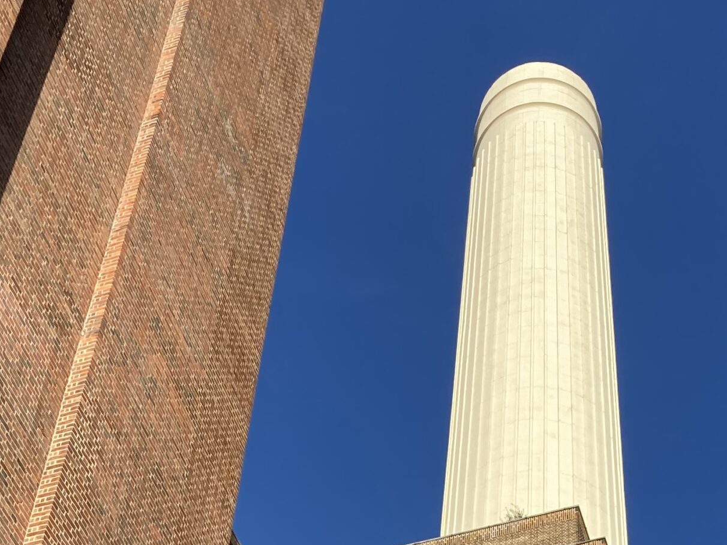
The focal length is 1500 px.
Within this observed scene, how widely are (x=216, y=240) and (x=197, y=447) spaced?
2.71 m

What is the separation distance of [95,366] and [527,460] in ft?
89.4

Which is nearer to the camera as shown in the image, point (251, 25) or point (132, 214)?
point (132, 214)

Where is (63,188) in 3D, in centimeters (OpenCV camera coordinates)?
(-304, -85, 1523)

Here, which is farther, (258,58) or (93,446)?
(258,58)

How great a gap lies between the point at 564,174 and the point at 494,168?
268 cm

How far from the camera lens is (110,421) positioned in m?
14.5

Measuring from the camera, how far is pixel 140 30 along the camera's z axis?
17.5 m

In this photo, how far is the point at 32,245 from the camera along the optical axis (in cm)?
1455

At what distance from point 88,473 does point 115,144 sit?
406cm

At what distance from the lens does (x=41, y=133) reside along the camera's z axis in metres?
15.2

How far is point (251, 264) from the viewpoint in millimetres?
18425

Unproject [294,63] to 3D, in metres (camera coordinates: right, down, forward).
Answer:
(-0.98, -2.97, 21.49)

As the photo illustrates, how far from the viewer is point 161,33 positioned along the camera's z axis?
1800 centimetres

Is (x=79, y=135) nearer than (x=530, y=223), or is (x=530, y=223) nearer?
(x=79, y=135)

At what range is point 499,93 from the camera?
5774cm

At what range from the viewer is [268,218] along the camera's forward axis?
19.3m

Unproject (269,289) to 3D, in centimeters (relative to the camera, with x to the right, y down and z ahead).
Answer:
(-118, 22, 1887)

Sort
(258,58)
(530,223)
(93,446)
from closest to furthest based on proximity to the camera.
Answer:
(93,446) < (258,58) < (530,223)

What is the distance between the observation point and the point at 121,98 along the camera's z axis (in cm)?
1671

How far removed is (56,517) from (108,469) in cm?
104

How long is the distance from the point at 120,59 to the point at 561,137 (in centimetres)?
3828

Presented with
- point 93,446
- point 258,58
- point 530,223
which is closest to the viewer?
point 93,446
